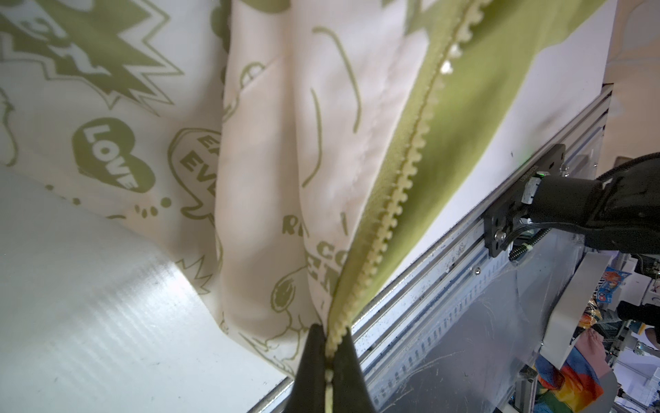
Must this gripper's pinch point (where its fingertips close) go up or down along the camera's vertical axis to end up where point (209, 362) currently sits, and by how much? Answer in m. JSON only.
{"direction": "down", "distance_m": 0.042}

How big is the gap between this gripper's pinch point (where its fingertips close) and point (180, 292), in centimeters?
9.0

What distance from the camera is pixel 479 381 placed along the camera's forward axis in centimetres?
40.6

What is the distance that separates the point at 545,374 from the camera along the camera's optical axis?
2.850 ft

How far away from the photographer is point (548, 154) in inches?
13.03

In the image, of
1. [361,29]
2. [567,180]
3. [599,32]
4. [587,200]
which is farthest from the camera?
[599,32]

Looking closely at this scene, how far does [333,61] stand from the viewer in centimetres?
5.5

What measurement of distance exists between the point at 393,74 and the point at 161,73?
0.083m

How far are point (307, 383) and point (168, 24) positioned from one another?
117 mm

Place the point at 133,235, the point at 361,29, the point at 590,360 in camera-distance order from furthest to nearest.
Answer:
1. the point at 590,360
2. the point at 133,235
3. the point at 361,29

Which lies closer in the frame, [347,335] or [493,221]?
[347,335]

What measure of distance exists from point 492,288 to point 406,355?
0.181m

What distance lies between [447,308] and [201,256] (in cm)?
28.5

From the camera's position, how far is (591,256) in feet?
1.956

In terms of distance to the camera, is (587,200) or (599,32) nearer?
(587,200)

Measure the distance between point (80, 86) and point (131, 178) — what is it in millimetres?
31

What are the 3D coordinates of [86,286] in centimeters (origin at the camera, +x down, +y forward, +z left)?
(3.5, 10.7, 11.4)

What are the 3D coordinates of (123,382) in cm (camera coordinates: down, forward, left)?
(8.9, 12.4, 11.2)

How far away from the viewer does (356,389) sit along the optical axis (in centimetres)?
6.1

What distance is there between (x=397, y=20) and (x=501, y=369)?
24.70 inches

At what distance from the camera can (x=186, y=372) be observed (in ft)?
0.461

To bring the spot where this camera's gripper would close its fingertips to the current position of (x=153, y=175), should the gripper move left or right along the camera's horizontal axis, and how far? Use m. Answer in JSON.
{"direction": "left", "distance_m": 0.072}

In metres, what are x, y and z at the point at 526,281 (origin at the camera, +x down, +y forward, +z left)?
(0.124, 0.409, -0.351)

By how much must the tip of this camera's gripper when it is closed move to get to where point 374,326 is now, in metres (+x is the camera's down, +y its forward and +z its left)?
(0.057, 0.128, -0.044)

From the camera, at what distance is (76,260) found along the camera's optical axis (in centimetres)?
10.3

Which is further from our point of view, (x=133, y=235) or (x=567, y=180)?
(x=567, y=180)

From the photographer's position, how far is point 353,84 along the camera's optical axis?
0.055 meters
